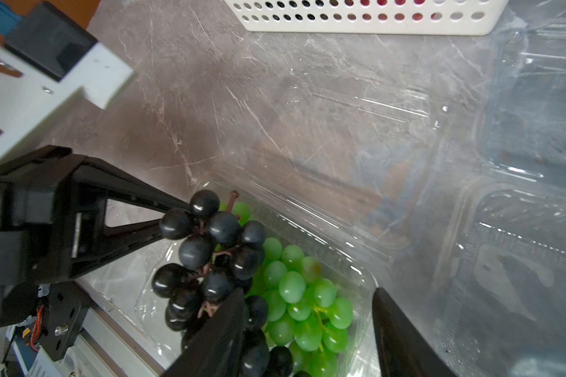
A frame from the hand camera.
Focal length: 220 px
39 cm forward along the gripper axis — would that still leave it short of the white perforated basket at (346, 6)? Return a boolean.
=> false
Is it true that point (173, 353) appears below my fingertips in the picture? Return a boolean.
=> True.
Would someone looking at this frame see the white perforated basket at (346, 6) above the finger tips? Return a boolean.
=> True.
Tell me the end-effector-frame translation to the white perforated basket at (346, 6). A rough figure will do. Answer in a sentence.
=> The TCP reaches the white perforated basket at (346, 6) after a tool-frame translation of 3 cm to the right, 13 cm up and 19 cm forward.
